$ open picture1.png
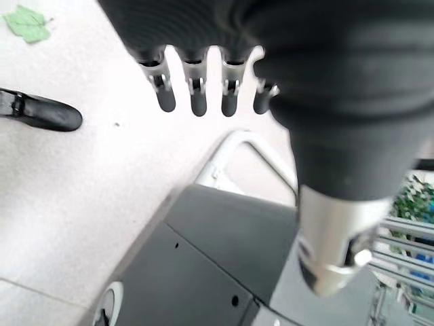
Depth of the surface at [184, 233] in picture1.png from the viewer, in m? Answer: 0.447 m
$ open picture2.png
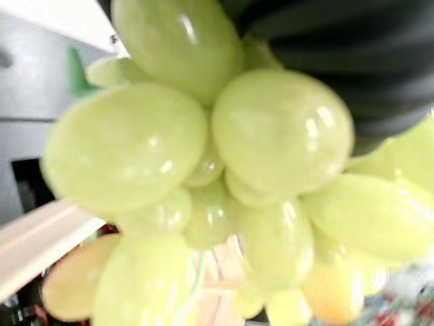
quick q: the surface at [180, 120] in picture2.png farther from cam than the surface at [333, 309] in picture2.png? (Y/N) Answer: N
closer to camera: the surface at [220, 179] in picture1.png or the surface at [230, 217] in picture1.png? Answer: the surface at [230, 217] in picture1.png
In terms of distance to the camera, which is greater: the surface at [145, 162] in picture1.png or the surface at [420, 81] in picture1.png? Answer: the surface at [145, 162] in picture1.png
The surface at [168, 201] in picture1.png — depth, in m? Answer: 0.656 m
